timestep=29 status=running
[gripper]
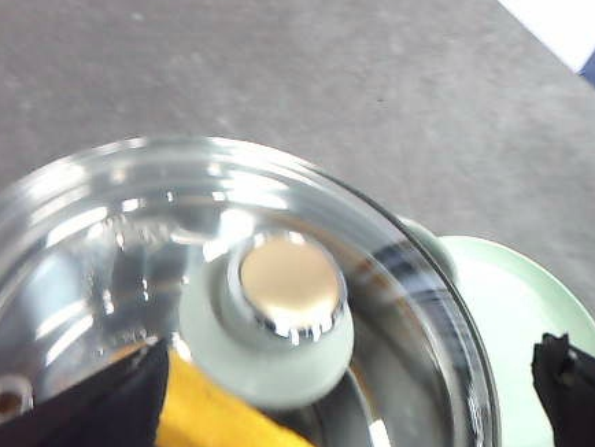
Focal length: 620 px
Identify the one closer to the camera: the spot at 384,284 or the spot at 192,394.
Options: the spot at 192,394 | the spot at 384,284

the spot at 192,394

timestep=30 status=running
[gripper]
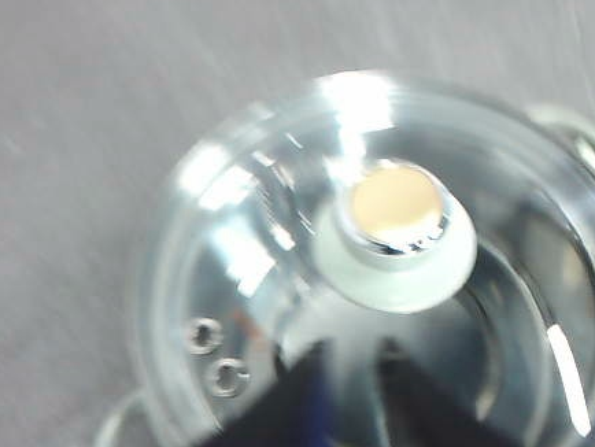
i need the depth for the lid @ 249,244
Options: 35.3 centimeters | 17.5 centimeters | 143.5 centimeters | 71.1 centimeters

35.3 centimeters

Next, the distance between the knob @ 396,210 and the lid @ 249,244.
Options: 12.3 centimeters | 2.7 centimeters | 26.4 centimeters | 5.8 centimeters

12.3 centimeters

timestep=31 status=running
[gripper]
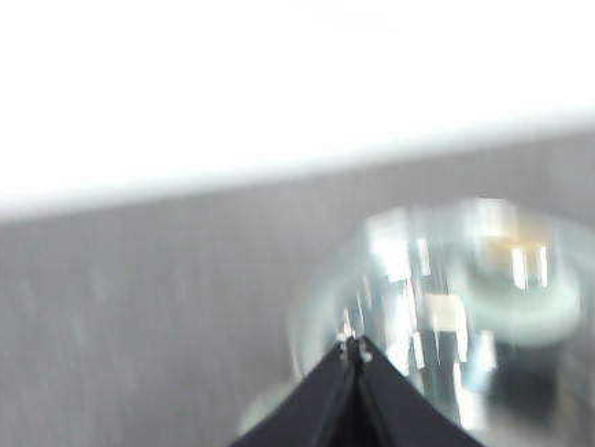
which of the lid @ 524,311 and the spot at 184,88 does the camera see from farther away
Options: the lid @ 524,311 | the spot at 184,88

the spot at 184,88

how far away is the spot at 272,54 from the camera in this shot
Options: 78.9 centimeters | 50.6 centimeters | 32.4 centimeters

78.9 centimeters

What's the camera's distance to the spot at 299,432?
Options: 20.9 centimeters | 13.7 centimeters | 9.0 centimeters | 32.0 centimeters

9.0 centimeters

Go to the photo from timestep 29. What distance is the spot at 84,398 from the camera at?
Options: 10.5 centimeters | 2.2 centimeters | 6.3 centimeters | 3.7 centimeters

10.5 centimeters

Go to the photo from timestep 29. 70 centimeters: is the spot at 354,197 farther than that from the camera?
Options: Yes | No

No

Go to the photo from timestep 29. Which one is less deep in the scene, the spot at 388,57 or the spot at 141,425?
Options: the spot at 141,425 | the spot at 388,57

the spot at 141,425

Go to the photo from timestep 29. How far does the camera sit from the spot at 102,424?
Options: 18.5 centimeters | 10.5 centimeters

10.5 centimeters

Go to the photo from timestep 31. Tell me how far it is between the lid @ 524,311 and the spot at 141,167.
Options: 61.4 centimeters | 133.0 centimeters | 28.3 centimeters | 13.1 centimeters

61.4 centimeters

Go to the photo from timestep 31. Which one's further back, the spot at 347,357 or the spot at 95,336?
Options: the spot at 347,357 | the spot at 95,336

the spot at 95,336

